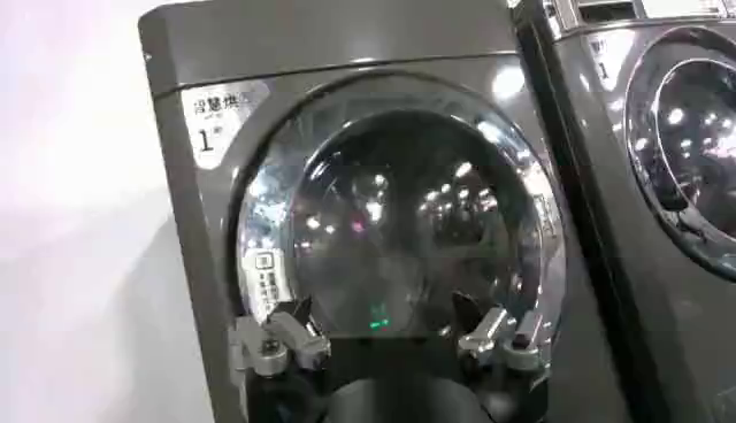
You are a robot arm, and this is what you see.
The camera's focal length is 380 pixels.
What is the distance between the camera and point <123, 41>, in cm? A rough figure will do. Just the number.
118
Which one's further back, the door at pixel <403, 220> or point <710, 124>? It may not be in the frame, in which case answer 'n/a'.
point <710, 124>
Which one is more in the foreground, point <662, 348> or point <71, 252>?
point <662, 348>
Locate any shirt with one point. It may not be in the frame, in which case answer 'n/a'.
n/a
